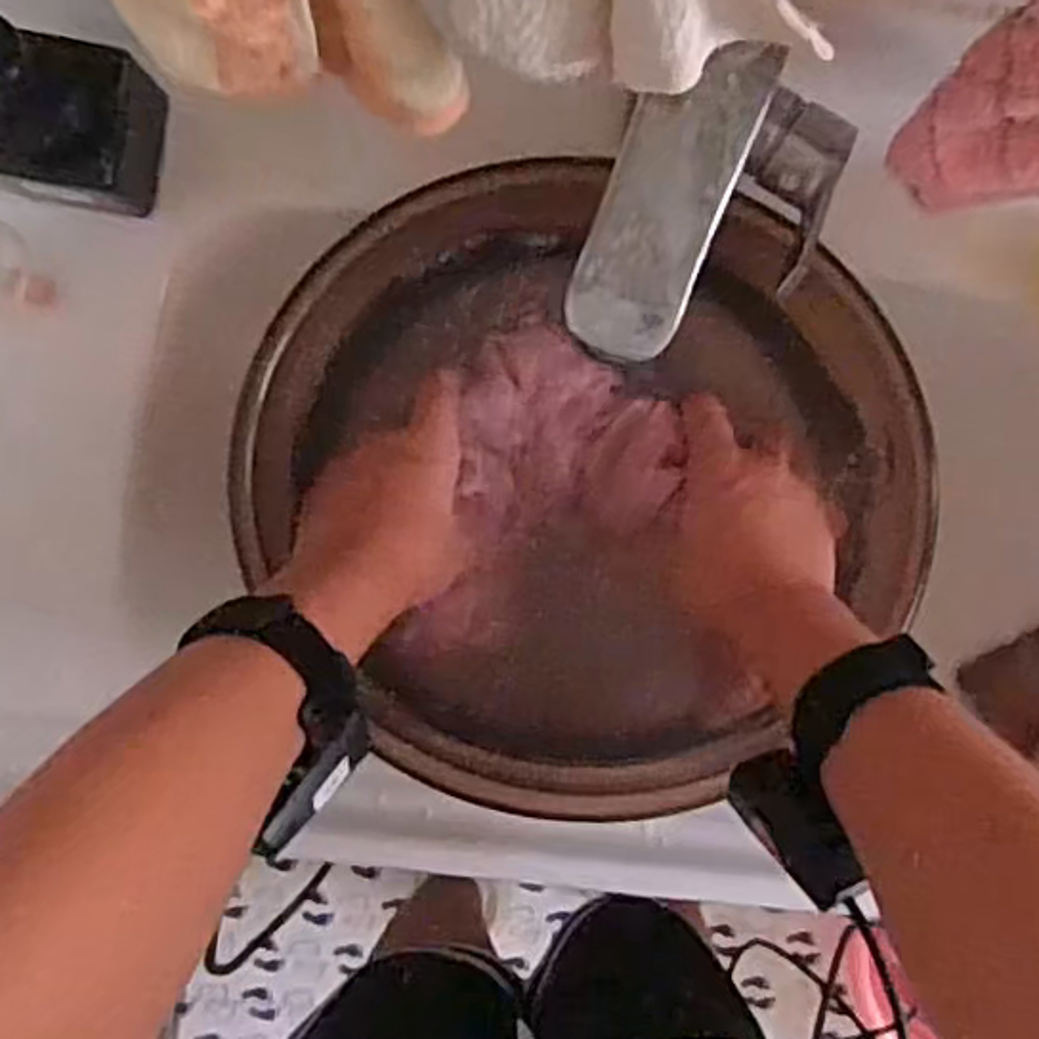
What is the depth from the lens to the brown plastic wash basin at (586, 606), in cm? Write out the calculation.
Edge pixels: (228, 502), (939, 502)
True size parallel to the image plane ≈ 36.7 cm
Size in the image = 939 − 228 = 711 px
Focal length ≈ 1080 px
Distance from the camera = focal length × true size / size in the image = 1080 × 36.7 / 711 = 55.7 cm
